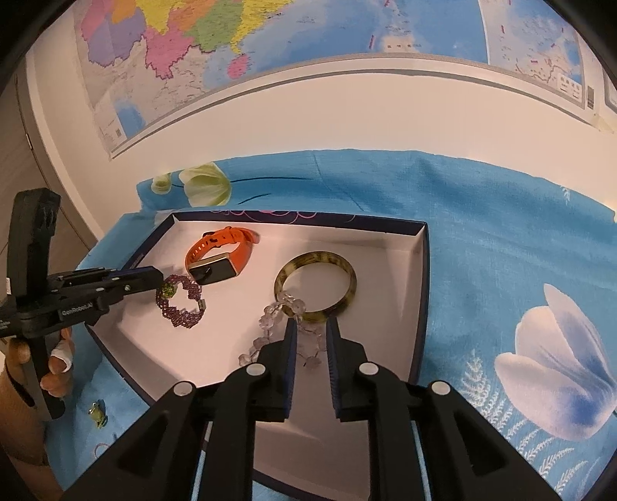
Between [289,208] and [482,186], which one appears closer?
[482,186]

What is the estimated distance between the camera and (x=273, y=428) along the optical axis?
11.5 cm

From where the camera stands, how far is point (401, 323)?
14.5 centimetres

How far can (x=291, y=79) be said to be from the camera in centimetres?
20.3

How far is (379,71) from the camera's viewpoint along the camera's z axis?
167 mm

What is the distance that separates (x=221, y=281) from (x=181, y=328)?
5.7cm

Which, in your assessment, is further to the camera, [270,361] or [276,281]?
[276,281]

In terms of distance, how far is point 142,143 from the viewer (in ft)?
1.148

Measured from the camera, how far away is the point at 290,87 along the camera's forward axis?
0.211 m

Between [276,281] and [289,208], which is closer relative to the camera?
[276,281]

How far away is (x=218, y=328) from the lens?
17.1 cm

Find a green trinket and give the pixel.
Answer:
(96, 413)

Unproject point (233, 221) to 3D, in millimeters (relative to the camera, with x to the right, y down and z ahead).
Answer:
(-81, -48, 238)

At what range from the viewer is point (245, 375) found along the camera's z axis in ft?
0.238

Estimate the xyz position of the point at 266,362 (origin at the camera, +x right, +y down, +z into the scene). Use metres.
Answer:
(-0.017, 0.037, 0.085)

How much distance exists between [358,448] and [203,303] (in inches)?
6.43

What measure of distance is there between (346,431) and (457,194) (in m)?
0.237

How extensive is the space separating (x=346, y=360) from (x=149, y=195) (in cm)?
54.5
